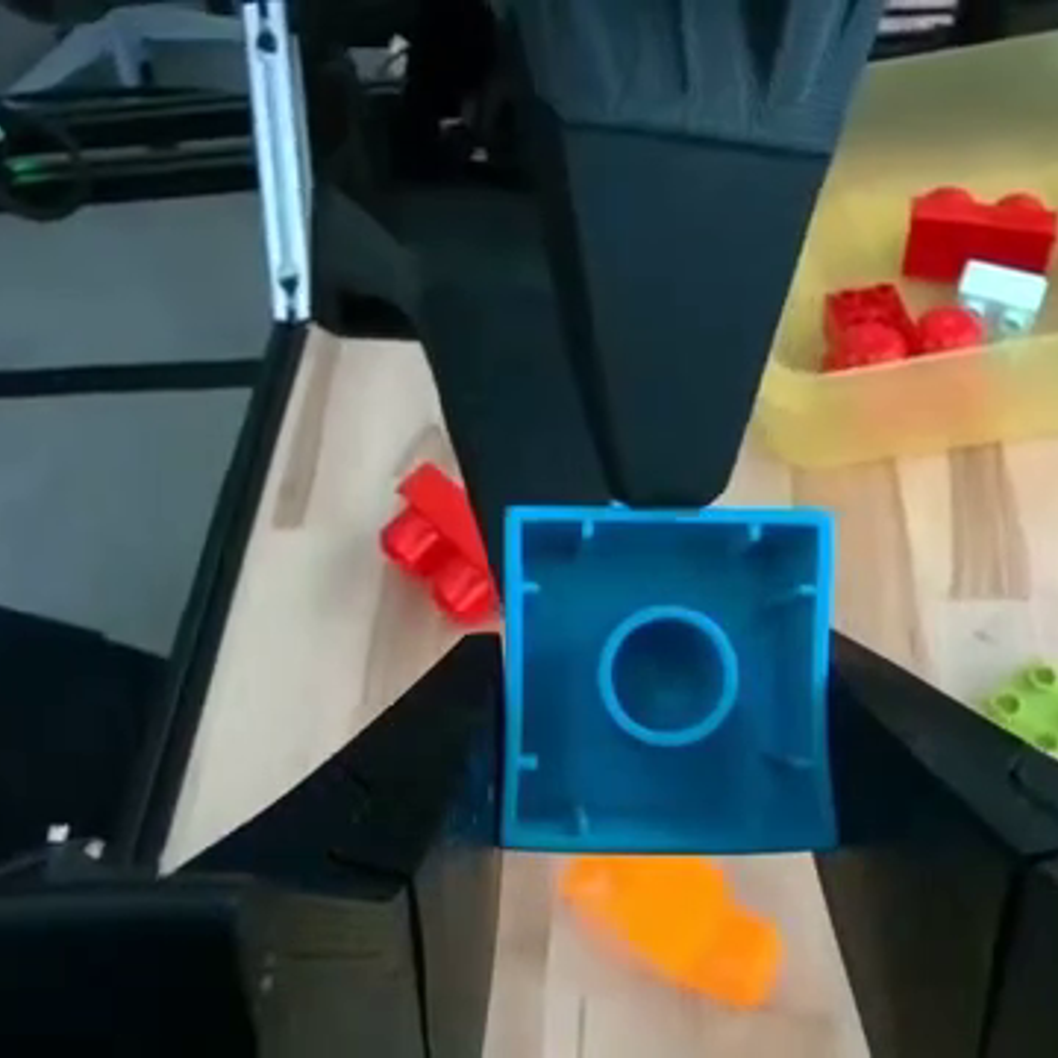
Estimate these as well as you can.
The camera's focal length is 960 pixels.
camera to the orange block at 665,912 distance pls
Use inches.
~10.3 inches.
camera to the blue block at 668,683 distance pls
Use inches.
~3.6 inches.
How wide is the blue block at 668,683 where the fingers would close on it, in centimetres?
~3.1 centimetres.
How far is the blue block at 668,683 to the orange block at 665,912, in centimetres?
~19.4 centimetres.
